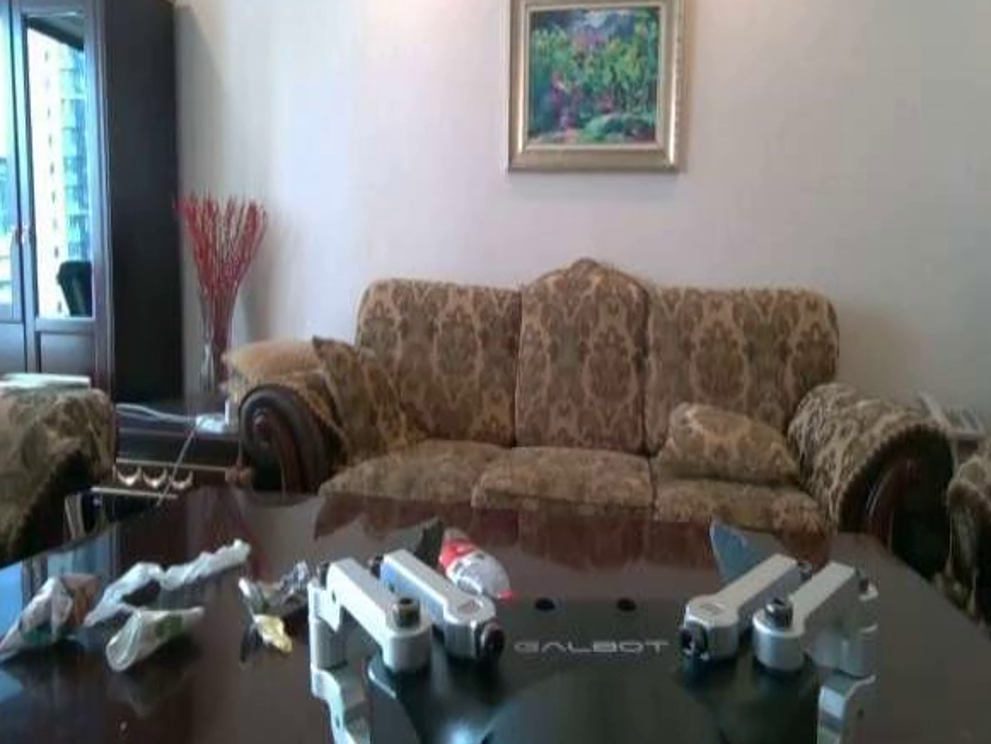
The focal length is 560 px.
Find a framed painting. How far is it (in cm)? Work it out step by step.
Pixel: (594, 45)
Edges: (510, 73), (683, 73)
Size in pixels = 683 - 510 = 173 px
Actual size ≈ 78.7 cm
Distance = focal length * actual size / size in pixels = 560 * 78.7 / 173 = 254.8 cm
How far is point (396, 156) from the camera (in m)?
2.725
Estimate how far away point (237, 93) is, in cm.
285.9
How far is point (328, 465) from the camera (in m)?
1.901
